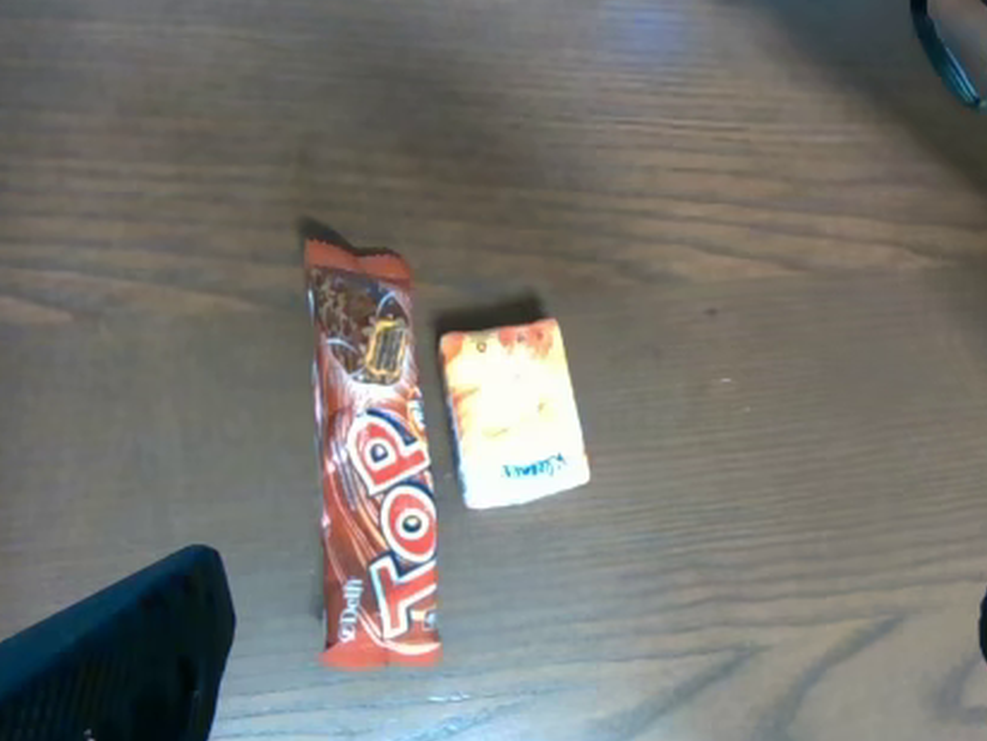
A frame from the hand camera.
Let's figure out how wide the red candy bar at (372, 471) is.
A. 2.1 cm
B. 4.4 cm
=> B. 4.4 cm
Check the length of the red candy bar at (372, 471).
A. 17.8 cm
B. 10.0 cm
=> A. 17.8 cm
need width of the small orange packet at (513, 413)
A. 2.7 cm
B. 5.2 cm
=> B. 5.2 cm
Taking depth into account, what's the distance between the small orange packet at (513, 413) and the red candy bar at (372, 471)?
A. 3.0 cm
B. 13.0 cm
C. 6.3 cm
=> C. 6.3 cm
real length of the small orange packet at (513, 413)?
A. 16.0 cm
B. 3.6 cm
C. 1.7 cm
D. 7.6 cm
=> D. 7.6 cm
Checking: how far is the small orange packet at (513, 413) from my camera right now?
A. 7.2 cm
B. 15.5 cm
C. 33.3 cm
=> C. 33.3 cm
